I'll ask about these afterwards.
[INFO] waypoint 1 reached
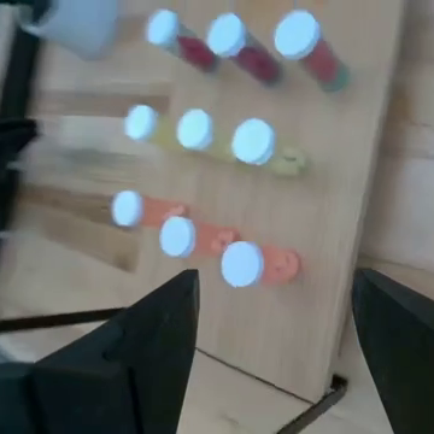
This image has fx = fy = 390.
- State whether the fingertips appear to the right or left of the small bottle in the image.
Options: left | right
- right
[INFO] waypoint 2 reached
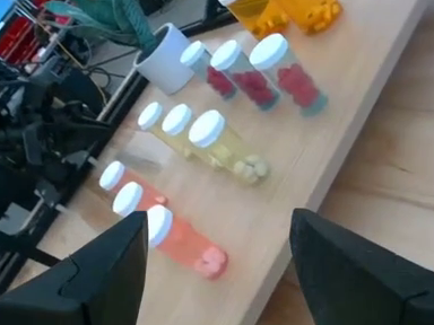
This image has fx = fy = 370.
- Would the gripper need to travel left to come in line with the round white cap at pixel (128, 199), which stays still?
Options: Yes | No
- Yes
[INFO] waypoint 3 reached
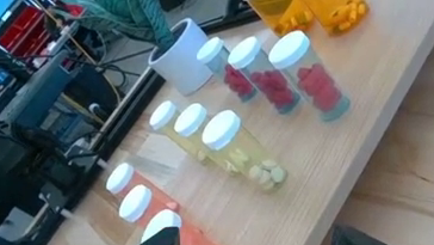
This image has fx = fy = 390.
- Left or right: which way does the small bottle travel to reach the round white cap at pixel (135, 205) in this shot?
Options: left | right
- left
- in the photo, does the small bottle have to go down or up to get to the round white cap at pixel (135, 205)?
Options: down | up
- down
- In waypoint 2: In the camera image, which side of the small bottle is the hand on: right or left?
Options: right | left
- right
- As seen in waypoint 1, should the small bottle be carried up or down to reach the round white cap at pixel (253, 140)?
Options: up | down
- down
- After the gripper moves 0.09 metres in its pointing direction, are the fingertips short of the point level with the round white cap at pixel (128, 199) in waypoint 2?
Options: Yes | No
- Yes
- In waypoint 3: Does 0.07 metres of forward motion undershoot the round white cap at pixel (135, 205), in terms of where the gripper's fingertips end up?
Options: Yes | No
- Yes
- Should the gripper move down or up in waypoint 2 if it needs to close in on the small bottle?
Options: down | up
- down
